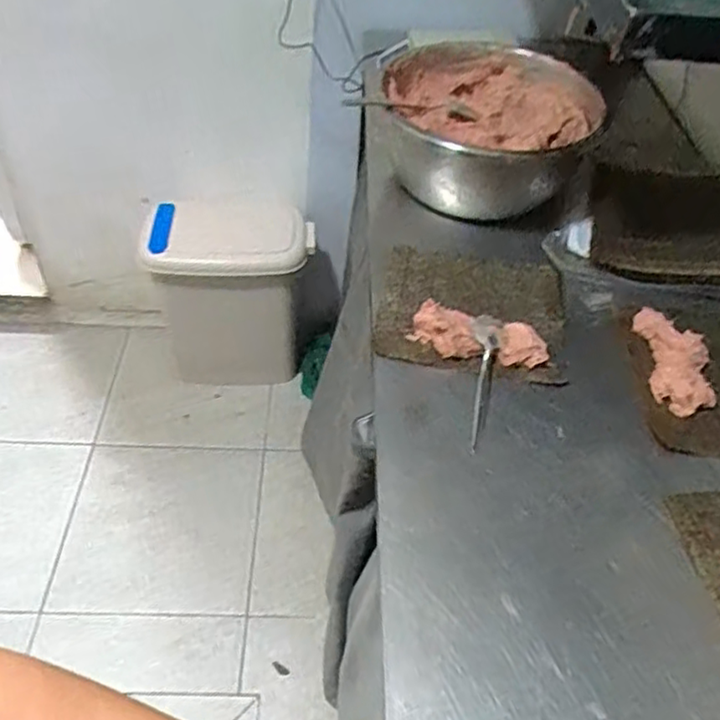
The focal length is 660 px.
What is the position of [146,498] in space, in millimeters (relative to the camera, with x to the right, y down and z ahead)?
(-483, 313, 1492)

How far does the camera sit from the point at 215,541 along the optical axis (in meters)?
1.443

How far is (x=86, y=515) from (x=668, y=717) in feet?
4.281

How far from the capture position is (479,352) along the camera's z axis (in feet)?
2.185

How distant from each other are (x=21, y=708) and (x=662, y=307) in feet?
2.252

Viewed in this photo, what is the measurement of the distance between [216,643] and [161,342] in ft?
2.869

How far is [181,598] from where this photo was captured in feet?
4.413

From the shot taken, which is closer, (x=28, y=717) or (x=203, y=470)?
(x=28, y=717)

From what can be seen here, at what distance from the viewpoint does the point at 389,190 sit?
887mm

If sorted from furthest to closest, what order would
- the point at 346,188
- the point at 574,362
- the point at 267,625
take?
the point at 346,188 > the point at 267,625 > the point at 574,362

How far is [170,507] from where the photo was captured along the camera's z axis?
1.484m

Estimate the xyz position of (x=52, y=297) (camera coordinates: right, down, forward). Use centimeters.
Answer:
(-83.3, -16.9, 178.8)

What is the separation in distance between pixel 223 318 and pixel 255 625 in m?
0.760

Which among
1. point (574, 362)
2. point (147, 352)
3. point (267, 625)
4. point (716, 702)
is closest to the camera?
point (716, 702)

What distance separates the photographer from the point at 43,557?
55.66 inches

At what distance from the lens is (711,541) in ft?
1.807

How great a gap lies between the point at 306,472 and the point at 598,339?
0.935 meters

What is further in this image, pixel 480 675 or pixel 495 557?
pixel 495 557

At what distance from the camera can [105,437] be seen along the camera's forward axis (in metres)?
1.592

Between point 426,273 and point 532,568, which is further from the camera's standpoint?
point 426,273

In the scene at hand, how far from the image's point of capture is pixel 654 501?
575mm

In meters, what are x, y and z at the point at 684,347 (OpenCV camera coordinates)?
(0.335, -0.013, 0.682)

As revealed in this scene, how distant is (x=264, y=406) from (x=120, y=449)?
1.168 feet
